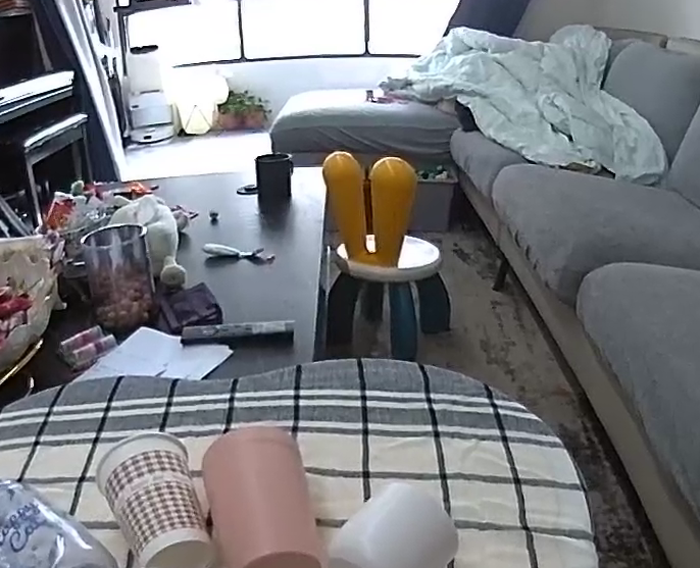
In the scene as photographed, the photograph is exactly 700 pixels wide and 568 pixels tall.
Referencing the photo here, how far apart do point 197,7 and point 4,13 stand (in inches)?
64.21

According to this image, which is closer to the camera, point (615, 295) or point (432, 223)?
point (615, 295)

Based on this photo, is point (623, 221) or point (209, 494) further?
point (623, 221)

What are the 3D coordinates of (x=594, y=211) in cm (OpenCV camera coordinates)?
(56.1, -18.9, 138.2)

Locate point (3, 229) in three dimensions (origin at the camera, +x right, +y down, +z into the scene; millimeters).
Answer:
(-1361, -282, 2250)

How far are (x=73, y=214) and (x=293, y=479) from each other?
1.020 m

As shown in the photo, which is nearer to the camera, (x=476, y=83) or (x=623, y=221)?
(x=623, y=221)

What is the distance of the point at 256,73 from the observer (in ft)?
15.152

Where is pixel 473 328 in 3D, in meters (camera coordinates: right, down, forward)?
(0.346, 0.118, 1.737)

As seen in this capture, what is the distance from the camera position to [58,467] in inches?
19.19

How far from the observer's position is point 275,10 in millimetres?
4451

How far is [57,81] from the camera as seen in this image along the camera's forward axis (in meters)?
2.921

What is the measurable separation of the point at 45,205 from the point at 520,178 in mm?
2253

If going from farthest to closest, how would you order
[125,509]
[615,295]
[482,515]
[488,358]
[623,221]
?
[488,358] > [623,221] > [615,295] > [482,515] > [125,509]

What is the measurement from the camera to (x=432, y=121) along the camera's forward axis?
2.453 metres

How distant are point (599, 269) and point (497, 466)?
78.4 centimetres

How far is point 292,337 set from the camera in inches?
33.97

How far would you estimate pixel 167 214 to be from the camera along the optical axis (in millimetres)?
1133

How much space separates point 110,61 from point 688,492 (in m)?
4.584

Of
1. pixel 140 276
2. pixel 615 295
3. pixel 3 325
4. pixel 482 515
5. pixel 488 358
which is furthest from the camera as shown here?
pixel 488 358

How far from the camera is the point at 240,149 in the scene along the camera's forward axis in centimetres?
394.6

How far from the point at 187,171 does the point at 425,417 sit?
318.4cm

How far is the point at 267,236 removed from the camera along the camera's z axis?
4.164 ft
